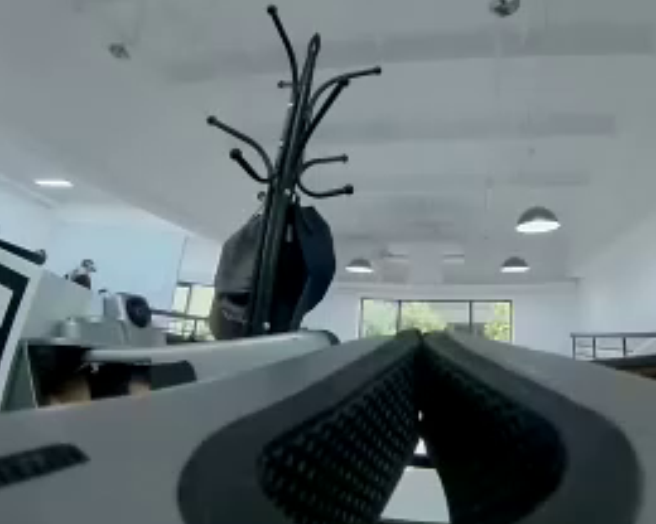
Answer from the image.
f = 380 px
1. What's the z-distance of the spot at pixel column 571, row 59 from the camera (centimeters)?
Approx. 293.0 cm.
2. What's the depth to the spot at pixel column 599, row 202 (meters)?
Approx. 4.786 m.
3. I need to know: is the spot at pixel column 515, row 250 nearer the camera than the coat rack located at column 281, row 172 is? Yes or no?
No.
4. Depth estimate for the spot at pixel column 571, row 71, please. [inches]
Approx. 121.9 in.
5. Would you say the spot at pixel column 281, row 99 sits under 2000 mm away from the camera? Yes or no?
No.
